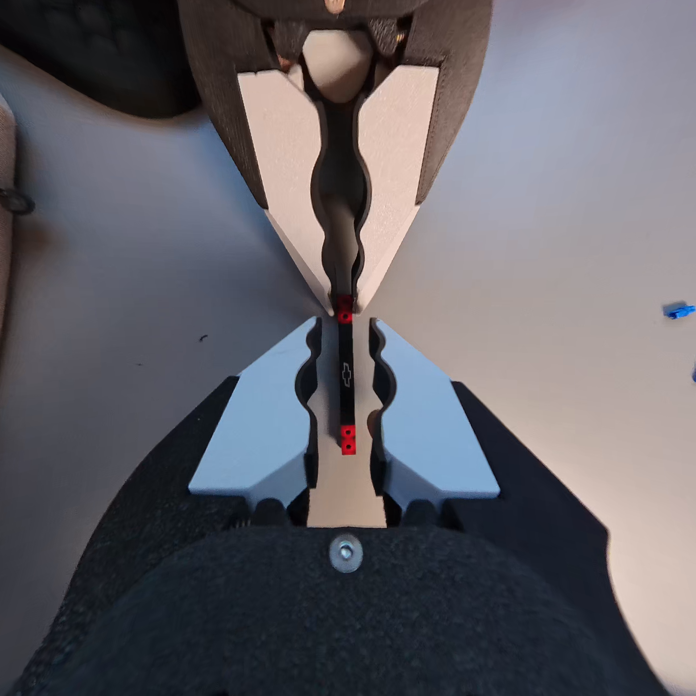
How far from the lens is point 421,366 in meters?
0.101

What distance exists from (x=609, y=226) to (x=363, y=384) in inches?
6.98

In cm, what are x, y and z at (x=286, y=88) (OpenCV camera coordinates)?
(-2.0, -8.5, 9.6)

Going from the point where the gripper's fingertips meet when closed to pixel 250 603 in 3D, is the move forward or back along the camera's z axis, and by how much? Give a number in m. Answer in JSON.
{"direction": "back", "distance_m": 0.109}

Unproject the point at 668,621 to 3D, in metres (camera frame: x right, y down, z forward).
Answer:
(0.193, 0.165, 0.176)

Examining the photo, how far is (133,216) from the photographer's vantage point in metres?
0.165

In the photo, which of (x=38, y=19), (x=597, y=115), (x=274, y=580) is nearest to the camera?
(x=274, y=580)

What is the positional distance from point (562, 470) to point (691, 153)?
21.0cm

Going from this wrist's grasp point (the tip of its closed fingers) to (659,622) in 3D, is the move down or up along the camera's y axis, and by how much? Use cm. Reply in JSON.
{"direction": "down", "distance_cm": 18.0}

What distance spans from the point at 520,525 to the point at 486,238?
6.36 inches

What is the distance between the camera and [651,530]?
0.177 meters

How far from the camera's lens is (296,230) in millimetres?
125

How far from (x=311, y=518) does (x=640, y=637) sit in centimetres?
21.1

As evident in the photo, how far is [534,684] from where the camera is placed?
37 mm

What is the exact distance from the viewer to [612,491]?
0.578ft

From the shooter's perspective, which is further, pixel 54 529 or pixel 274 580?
pixel 54 529

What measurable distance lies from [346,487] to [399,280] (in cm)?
12.5

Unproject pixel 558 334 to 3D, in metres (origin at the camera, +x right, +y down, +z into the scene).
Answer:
(0.127, -0.008, 0.176)

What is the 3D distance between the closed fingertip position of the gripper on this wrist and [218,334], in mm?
76

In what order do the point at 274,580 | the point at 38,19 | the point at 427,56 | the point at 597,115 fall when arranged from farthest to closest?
the point at 597,115 > the point at 38,19 > the point at 427,56 > the point at 274,580

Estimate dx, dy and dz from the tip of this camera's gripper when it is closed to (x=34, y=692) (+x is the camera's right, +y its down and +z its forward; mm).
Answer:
(-42, 61, -114)

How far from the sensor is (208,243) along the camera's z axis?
0.548ft

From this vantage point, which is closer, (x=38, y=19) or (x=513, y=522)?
(x=513, y=522)

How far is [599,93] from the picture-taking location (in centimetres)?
17.7

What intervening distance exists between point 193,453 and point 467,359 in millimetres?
151

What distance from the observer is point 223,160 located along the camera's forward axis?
0.167 metres
